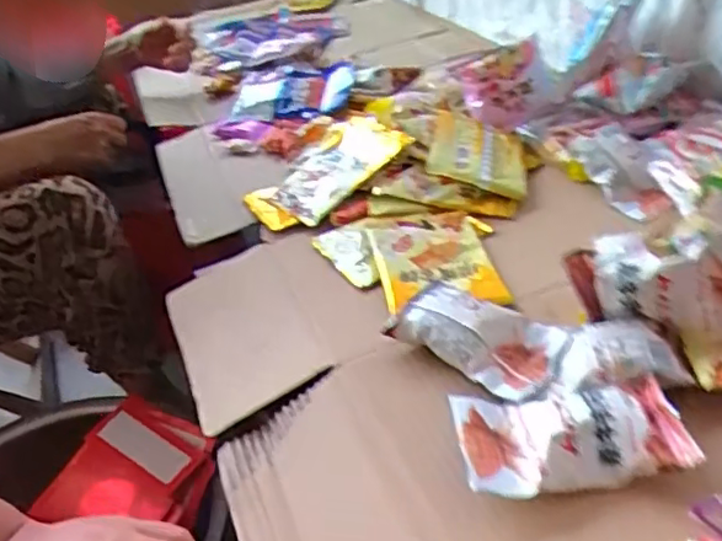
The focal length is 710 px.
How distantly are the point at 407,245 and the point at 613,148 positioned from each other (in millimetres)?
249

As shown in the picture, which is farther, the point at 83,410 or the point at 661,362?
the point at 83,410

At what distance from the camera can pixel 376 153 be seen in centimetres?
79.8

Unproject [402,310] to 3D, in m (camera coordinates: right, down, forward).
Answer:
(0.033, 0.031, 0.555)

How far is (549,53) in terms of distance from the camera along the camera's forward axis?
1.104 meters

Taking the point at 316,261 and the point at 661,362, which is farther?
the point at 316,261

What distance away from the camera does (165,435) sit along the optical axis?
989 mm

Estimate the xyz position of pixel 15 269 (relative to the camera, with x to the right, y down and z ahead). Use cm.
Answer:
(-44.4, -0.1, 90.6)

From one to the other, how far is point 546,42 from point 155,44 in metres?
0.607

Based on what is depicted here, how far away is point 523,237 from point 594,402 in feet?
0.857

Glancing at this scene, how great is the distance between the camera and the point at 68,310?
923 mm

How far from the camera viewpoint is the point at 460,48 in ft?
4.010

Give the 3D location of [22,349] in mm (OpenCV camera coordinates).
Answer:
(-656, 154, 1370)

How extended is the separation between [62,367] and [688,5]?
1.249 metres

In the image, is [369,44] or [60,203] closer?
[60,203]

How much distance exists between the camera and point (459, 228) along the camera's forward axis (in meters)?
0.693

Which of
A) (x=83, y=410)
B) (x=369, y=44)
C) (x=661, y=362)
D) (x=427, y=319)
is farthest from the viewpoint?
(x=369, y=44)

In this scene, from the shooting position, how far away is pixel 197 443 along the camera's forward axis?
3.184ft

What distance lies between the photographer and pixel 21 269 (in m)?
0.907

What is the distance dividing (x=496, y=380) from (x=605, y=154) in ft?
1.102

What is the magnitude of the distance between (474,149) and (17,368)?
1.004 m

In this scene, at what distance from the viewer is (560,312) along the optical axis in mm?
621

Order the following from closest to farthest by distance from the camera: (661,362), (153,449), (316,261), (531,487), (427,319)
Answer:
(531,487)
(661,362)
(427,319)
(316,261)
(153,449)
